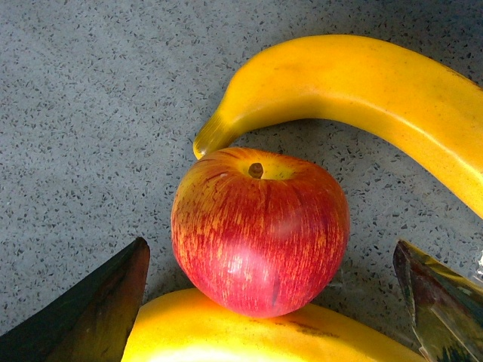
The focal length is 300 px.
1. The red apple located at (x=260, y=240): how wide?
6.7 cm
